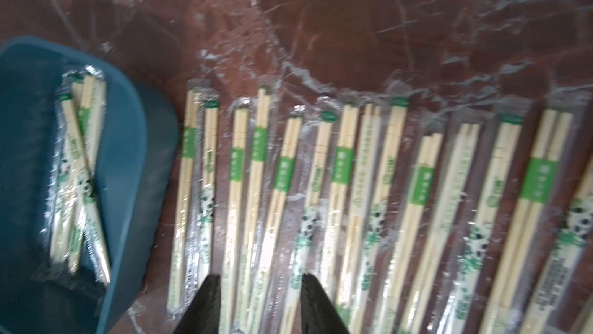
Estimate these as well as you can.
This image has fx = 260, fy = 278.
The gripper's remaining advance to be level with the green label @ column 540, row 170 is 3 in.
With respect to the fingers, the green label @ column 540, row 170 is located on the right.
